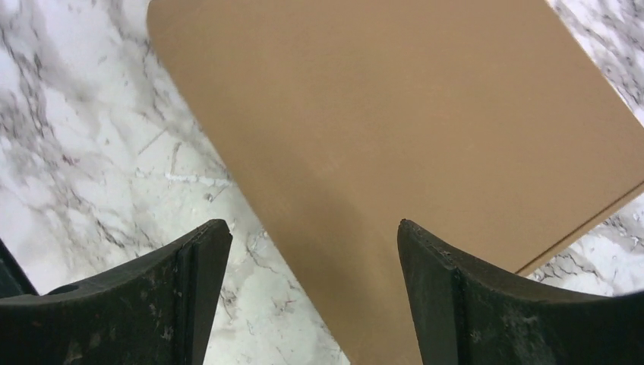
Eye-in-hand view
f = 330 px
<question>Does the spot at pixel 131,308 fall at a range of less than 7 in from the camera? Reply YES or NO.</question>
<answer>YES.</answer>
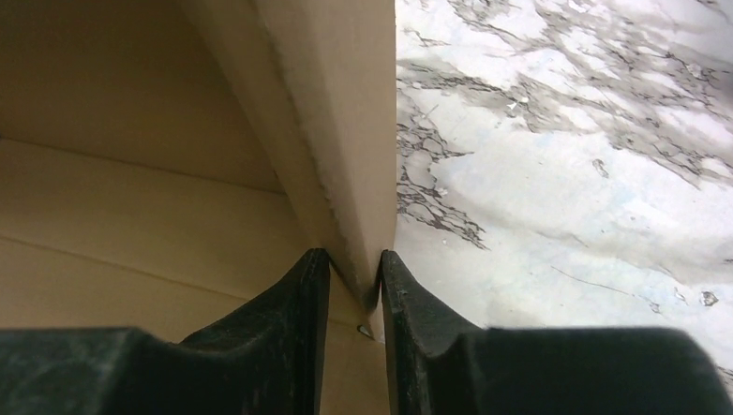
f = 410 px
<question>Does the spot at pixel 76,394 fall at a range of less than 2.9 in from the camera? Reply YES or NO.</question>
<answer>YES.</answer>
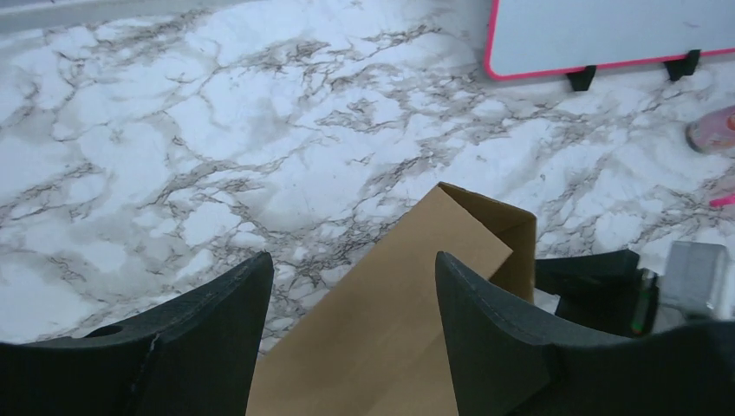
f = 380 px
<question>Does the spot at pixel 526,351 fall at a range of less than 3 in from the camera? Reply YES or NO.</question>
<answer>YES.</answer>
